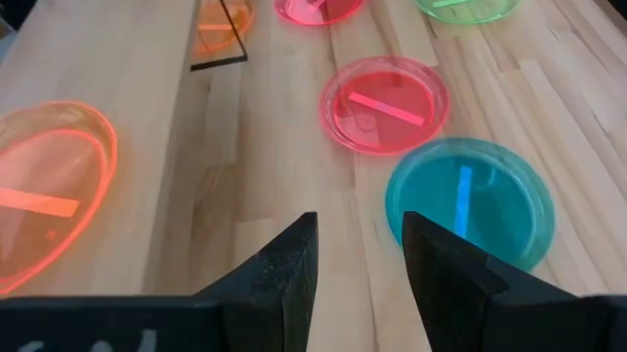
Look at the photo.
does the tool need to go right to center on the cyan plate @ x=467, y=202 yes
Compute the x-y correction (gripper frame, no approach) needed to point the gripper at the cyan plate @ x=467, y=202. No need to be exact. right: 13 cm, down: 10 cm
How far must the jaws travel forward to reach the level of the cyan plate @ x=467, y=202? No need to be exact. 22 cm
